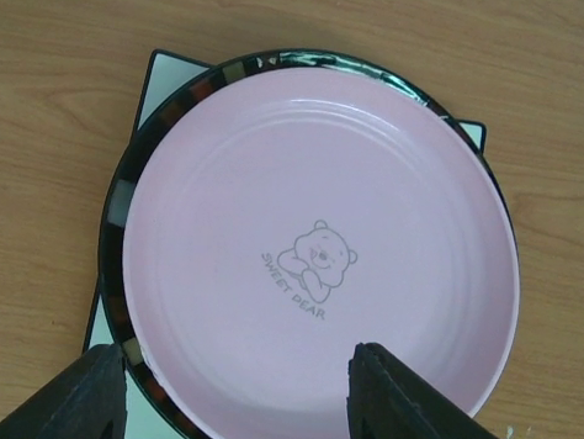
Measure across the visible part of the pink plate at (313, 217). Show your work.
Physical size ≈ 19.9 cm
Opposite edges: (145, 359), (488, 176)
Apparent size = √((488 - 145)² + (359 - 176)²) = 389 px
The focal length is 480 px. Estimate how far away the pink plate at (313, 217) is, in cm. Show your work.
Depth = focal length × physical size / apparent size = 480 × 19.9 / 389 = 24.6 cm
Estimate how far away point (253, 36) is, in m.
0.33
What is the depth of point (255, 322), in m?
0.24
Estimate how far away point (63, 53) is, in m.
0.30
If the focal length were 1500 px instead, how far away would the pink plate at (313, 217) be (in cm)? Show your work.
Depth = focal length × physical size / apparent size = 1500 × 19.9 / 389 = 76.7 cm
